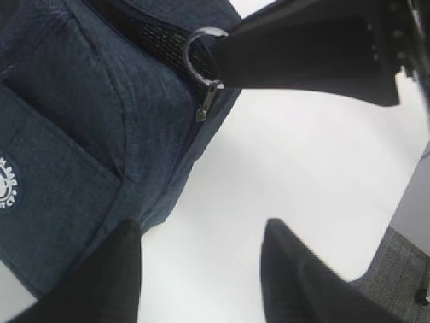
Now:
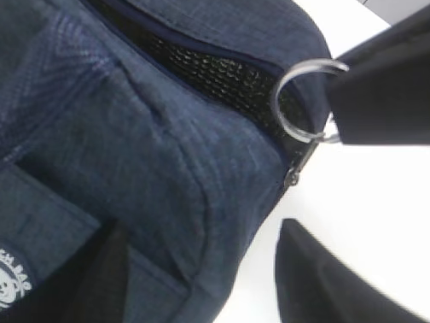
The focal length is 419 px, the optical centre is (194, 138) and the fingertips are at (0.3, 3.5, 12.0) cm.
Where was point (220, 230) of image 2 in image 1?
[133, 128]
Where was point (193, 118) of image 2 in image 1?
[120, 55]
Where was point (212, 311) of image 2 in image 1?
[137, 196]
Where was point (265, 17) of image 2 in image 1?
[198, 3]
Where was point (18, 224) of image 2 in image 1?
[10, 135]
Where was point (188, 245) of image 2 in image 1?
[118, 145]
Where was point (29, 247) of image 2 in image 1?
[17, 153]
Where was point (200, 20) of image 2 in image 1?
[152, 1]
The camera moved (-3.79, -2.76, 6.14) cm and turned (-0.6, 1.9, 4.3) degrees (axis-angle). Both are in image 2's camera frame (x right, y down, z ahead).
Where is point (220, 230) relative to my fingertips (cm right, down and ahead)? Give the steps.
Match in image 1: (133, 128)
Lens distortion: small
Corrected for the turn = (133, 128) rotated by (0.6, -1.9, -4.3) degrees = (118, 129)
Shift in x = 118 - 220 = -102 px
Pixels from centre = 118 - 194 = -76 px
Depth = (focal length * move right - pixels from centre * move ahead) / shift = (419 * (-3.79) - (-76) * 6.14) / (-102) = (-1588.01 - (-466.64)) / (-102) = -1121.37 / (-102) = 11.0 cm
Right of the camera = (x - centre x) * depth / focal length = (220 - 194) * 11.0 / 419 = 0.7 cm
Down from the camera = (y - centre y) * depth / focal length = (230 - 138) * 11.0 / 419 = 2.4 cm
From the fingertips = (right, down, depth) - fingertips = (0.7, 2.4, 11.0) - (0.3, 3.5, 12.0) = (0.4, -1.1, -1.0) cm
Between the fingers? maybe
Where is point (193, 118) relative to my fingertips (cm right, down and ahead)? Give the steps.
Match in image 1: (120, 55)
Lens distortion: small
Corrected for the turn = (120, 55) rotated by (0.6, -1.9, -4.3) degrees = (99, 56)
Shift in x = 99 - 193 = -94 px
Pixels from centre = 99 - 194 = -95 px
Depth = (focal length * move right - pixels from centre * move ahead) / shift = (419 * (-3.79) - (-95) * 6.14) / (-94) = (-1588.01 - (-583.3)) / (-94) = -1004.71 / (-94) = 10.7 cm
Right of the camera = (x - centre x) * depth / focal length = (193 - 194) * 10.7 / 419 = 0.0 cm
Down from the camera = (y - centre y) * depth / focal length = (118 - 138) * 10.7 / 419 = -0.5 cm
From the fingertips = (right, down, depth) - fingertips = (0.0, -0.5, 10.7) - (0.3, 3.5, 12.0) = (-0.3, -4.0, -1.3) cm
Between the fingers? no
